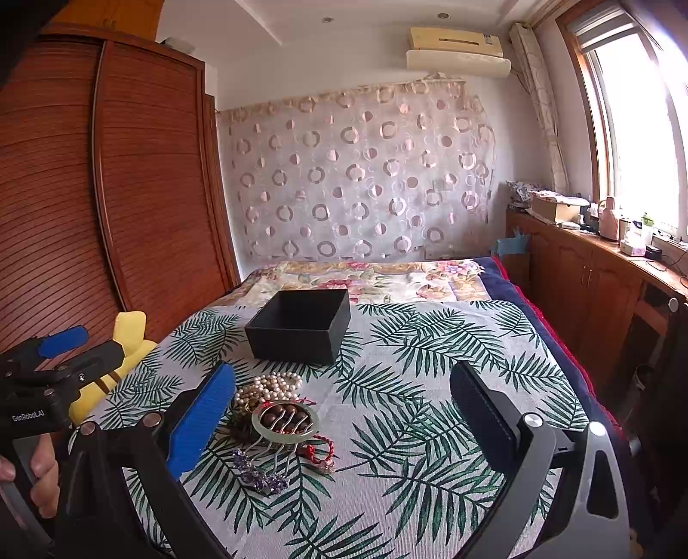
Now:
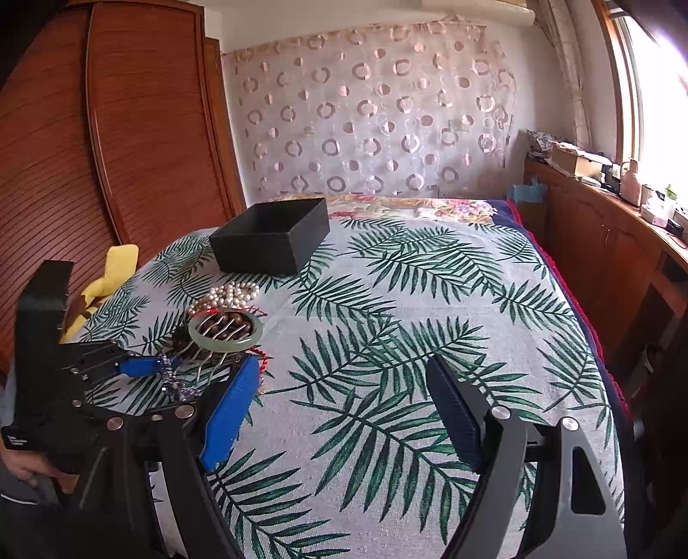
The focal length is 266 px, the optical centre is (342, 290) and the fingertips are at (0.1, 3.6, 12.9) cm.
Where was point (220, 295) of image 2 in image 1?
[265, 384]
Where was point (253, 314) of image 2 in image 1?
[303, 403]
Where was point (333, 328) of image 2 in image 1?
[378, 413]
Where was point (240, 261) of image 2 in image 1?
[276, 351]
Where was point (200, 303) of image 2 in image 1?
[246, 392]
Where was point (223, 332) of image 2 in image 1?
[288, 426]
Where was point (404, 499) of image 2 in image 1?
[459, 527]
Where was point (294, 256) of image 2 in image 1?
[332, 350]
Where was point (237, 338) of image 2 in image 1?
[302, 430]
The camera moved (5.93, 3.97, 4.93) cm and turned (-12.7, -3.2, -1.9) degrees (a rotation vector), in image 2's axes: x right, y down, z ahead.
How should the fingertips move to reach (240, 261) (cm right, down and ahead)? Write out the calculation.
Same point in image 1: (276, 351)
Lens distortion: too large to triangulate
Estimated depth: about 32.4 cm
Right of the camera: about -13.3 cm
Down from the camera: about -3.7 cm
From the fingertips = (right, down, depth) - fingertips = (-13.3, -3.7, 32.4) - (0.1, 3.6, 12.9) = (-13.4, -7.3, 19.5) cm
If I closed now, would that point be between the fingertips? no
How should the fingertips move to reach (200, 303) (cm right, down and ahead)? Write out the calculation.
Same point in image 1: (246, 392)
Lens distortion: too large to triangulate
Estimated depth: about 27.7 cm
Right of the camera: about -16.6 cm
Down from the camera: about 1.6 cm
From the fingertips = (right, down, depth) - fingertips = (-16.6, 1.6, 27.7) - (0.1, 3.6, 12.9) = (-16.7, -2.0, 14.8) cm
If I closed now, would that point be between the fingertips? no
